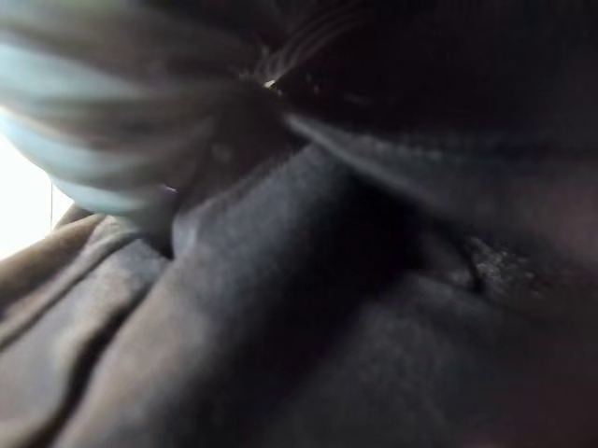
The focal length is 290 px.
As far as I can tell, the surface at x=124, y=237 is 2.6 in from the camera.
The camera is separated from the surface at x=89, y=187 by 2.3 in.
The camera is separated from the surface at x=238, y=418 by 2.3 in.
